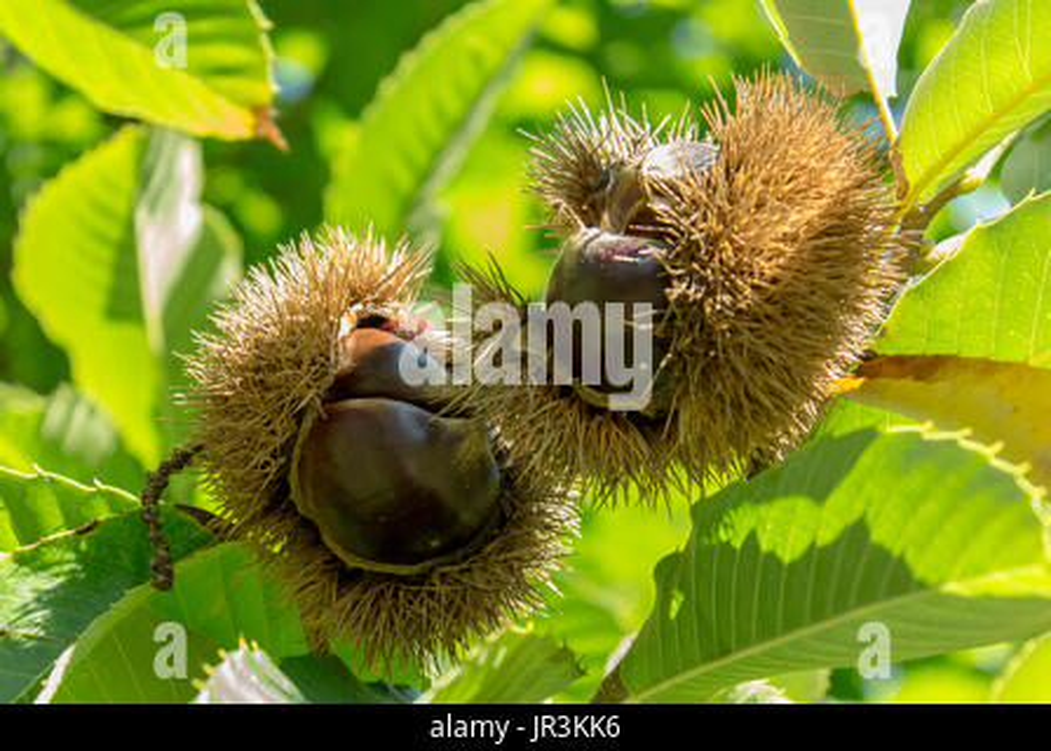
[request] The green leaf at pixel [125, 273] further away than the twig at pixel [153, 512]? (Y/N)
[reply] Y.
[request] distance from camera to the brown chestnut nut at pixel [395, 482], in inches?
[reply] 10.3 in.
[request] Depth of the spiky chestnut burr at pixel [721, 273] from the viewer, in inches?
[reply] 9.7 in.
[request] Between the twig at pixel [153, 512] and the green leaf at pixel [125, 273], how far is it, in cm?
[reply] 10.5 cm.
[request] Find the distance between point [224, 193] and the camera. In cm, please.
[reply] 48.6 cm.
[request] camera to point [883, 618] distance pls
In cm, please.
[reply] 22.4 cm.
